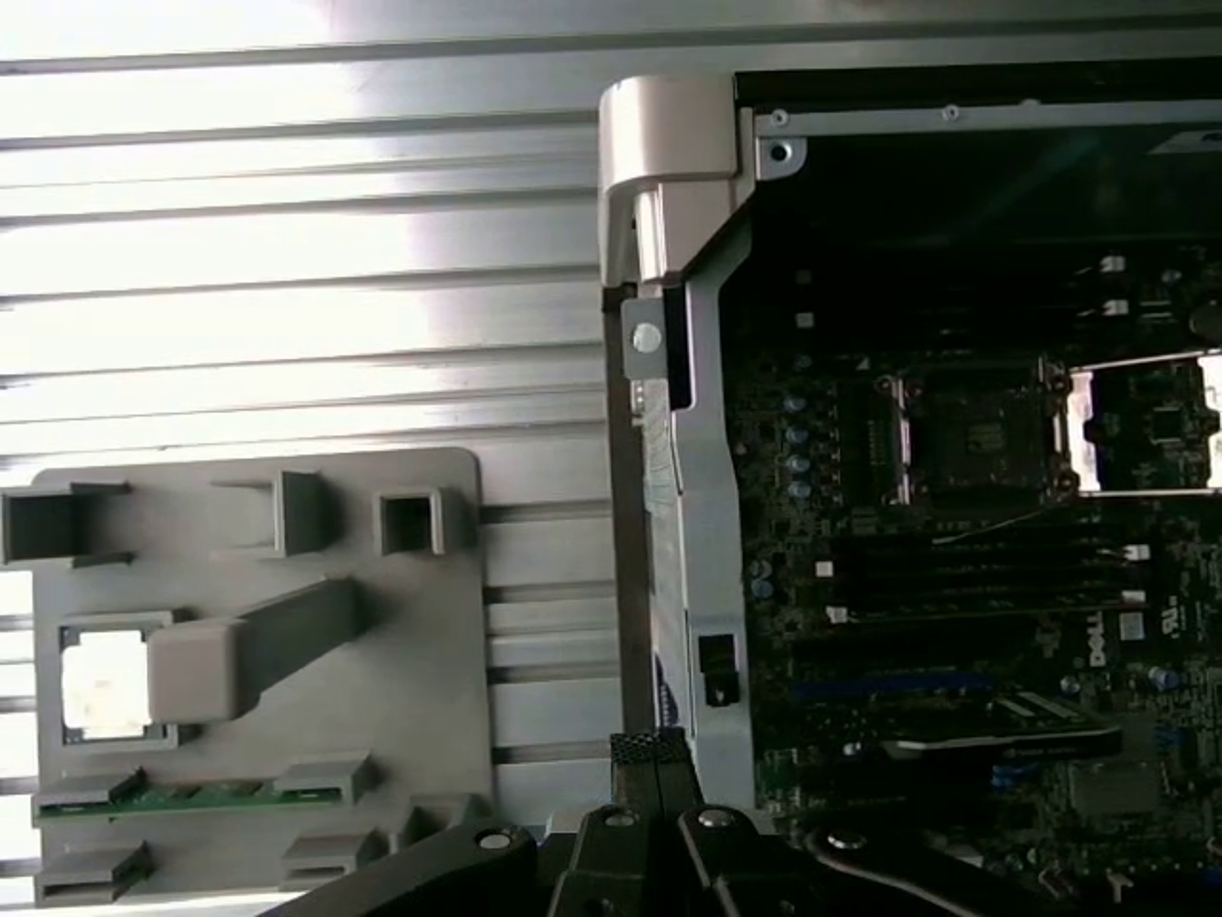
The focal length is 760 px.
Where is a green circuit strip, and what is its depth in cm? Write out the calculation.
Location: (239, 793)
Endpoints: (53, 805), (336, 790)
Apparent span = √((336 − 53)² + (805 − 790)²) = 283 px
True span ≈ 12.7 cm
Depth = focal length × true span ÷ apparent span = 760 × 12.7 ÷ 283 = 34.1 cm
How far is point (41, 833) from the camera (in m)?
0.363
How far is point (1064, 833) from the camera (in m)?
0.359
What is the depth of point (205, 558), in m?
0.369
